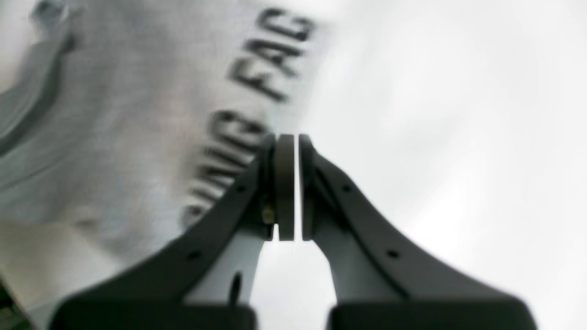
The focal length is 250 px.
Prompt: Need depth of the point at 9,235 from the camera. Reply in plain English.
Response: Depth: 8 inches.

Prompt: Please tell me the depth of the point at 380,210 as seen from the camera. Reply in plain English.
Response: 8 inches, roughly.

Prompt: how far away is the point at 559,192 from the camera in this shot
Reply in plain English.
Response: Approximately 9 inches.

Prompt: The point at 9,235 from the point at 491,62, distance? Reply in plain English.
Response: The distance is about 17 inches.

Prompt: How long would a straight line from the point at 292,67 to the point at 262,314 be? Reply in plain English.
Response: They're about 8 inches apart.

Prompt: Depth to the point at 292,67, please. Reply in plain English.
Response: Roughly 8 inches.

